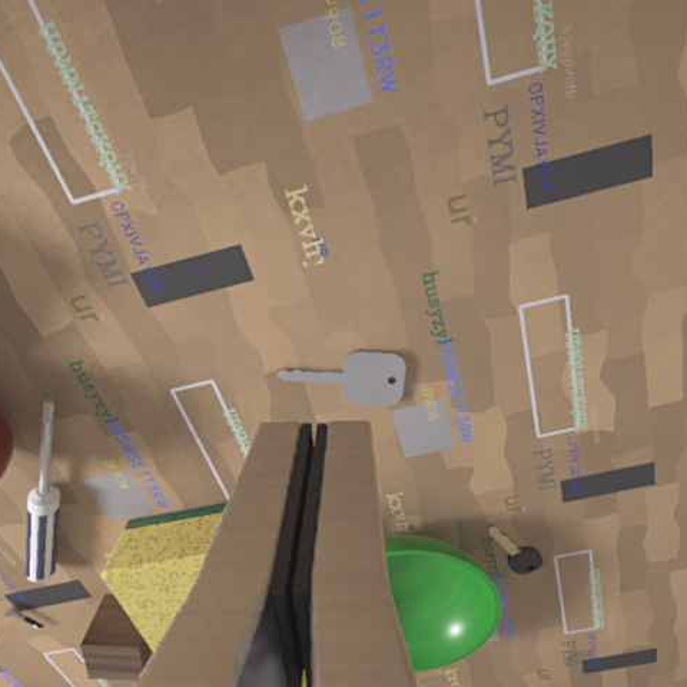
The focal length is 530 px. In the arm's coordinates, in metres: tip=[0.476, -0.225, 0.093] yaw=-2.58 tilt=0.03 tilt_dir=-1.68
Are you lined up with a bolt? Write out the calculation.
Bolt: pixel (22, 617)
Where the gripper would land: (342, 237)
Error right in the image ≈ -0.196 m
Error up in the image ≈ -0.218 m
Image right, in the arm's axes = (cos(yaw), sin(yaw)) = (cos(-2.58), sin(-2.58)) = (-0.846, -0.533)
Image up, in the arm's axes = (-sin(yaw), cos(yaw)) = (0.533, -0.846)
Move = error right × image right + error up × image up = -0.196 × (-0.846, -0.533) + (-0.218) × (0.533, -0.846) = (0.050, 0.289) m
Target = tip + move = (0.476, -0.225) + (0.050, 0.289) = (0.526, 0.064) m
Length of the move = √(0.050² + 0.289²) = 0.293 m
Lined up (within 0.02 m)? 0.293 ≥ 0.02, so no
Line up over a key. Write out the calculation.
Key: pixel (361, 377)
Where the gripper would land: (342, 237)
Error right in the image ≈ 0.006 m
Error up in the image ≈ -0.063 m
Image right, in the arm's axes = (cos(yaw), sin(yaw)) = (cos(-2.58), sin(-2.58)) = (-0.846, -0.533)
Image up, in the arm's axes = (-sin(yaw), cos(yaw)) = (0.533, -0.846)
Move = error right × image right + error up × image up = 0.006 × (-0.846, -0.533) + (-0.063) × (0.533, -0.846) = (-0.039, 0.050) m
Target = tip + move = (0.476, -0.225) + (-0.039, 0.050) = (0.437, -0.175) m
Length of the move = √((-0.039)² + 0.050²) = 0.063 m
Lined up to begin with (within 0.02 m)? 0.063 ≥ 0.02, so no
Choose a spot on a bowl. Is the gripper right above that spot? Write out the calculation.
Bowl: pixel (440, 600)
Where the gripper would land: (342, 237)
Error right in the image ≈ 0.046 m
Error up in the image ≈ -0.214 m
Image right, in the arm's axes = (cos(yaw), sin(yaw)) = (cos(-2.58), sin(-2.58)) = (-0.846, -0.533)
Image up, in the arm's axes = (-sin(yaw), cos(yaw)) = (0.533, -0.846)
Move = error right × image right + error up × image up = 0.046 × (-0.846, -0.533) + (-0.214) × (0.533, -0.846) = (-0.153, 0.157) m
Target = tip + move = (0.476, -0.225) + (-0.153, 0.157) = (0.323, -0.068) m
Length of the move = √((-0.153)² + 0.157²) = 0.219 m
Lined up (within 0.02 m)? 0.219 ≥ 0.02, so no
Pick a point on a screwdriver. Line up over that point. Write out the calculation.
Screwdriver: pixel (43, 511)
Where the gripper would land: (342, 237)
Error right in the image ≈ -0.151 m
Error up in the image ≈ -0.127 m
Image right, in the arm's axes = (cos(yaw), sin(yaw)) = (cos(-2.58), sin(-2.58)) = (-0.846, -0.533)
Image up, in the arm's axes = (-sin(yaw), cos(yaw)) = (0.533, -0.846)
Move = error right × image right + error up × image up = -0.151 × (-0.846, -0.533) + (-0.127) × (0.533, -0.846) = (0.060, 0.188) m
Target = tip + move = (0.476, -0.225) + (0.060, 0.188) = (0.536, -0.037) m
Length of the move = √(0.060² + 0.188²) = 0.197 m
Lined up to begin with (within 0.02 m)? 0.197 ≥ 0.02, so no
